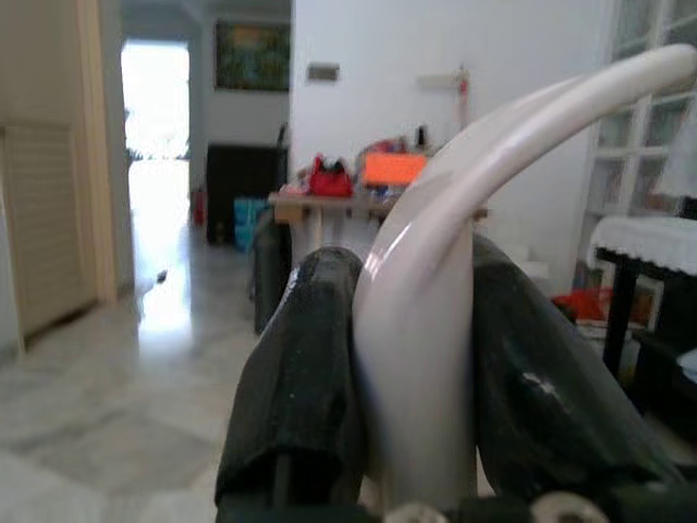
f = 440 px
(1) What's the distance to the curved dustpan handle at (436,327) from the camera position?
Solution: 6.4 cm
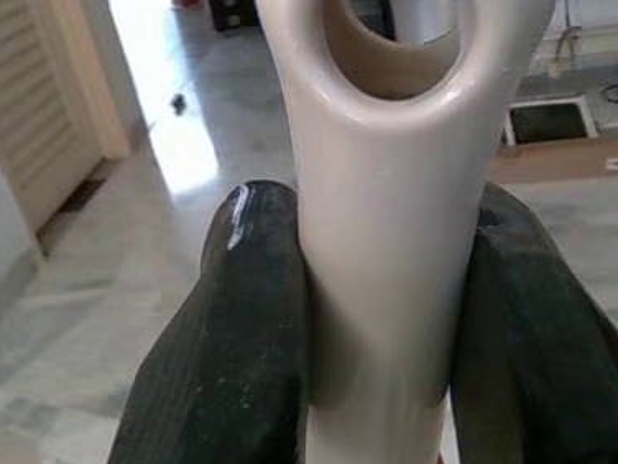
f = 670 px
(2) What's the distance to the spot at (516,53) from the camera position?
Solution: 6.1 cm
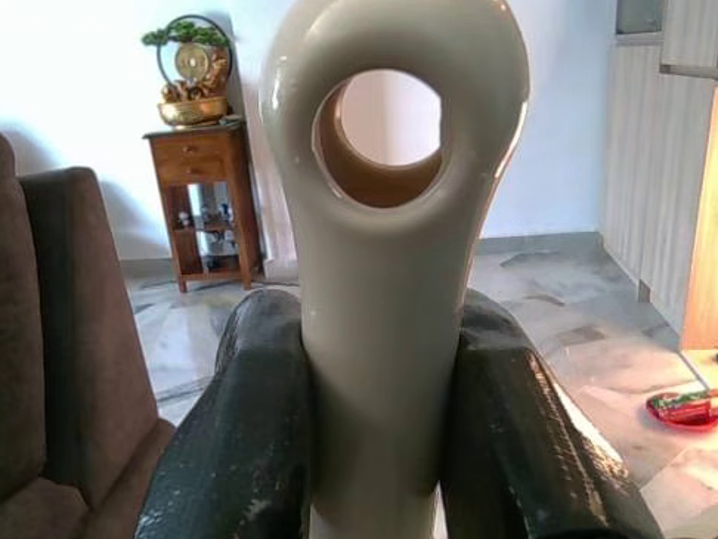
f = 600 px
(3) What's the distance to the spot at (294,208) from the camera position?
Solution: 6.9 cm
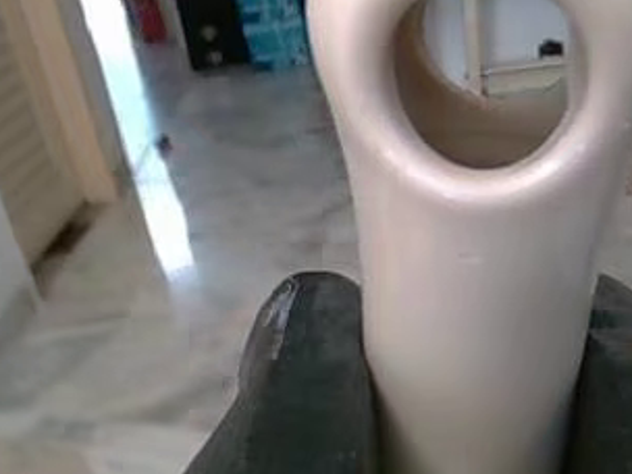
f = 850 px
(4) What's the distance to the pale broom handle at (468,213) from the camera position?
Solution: 6.2 cm
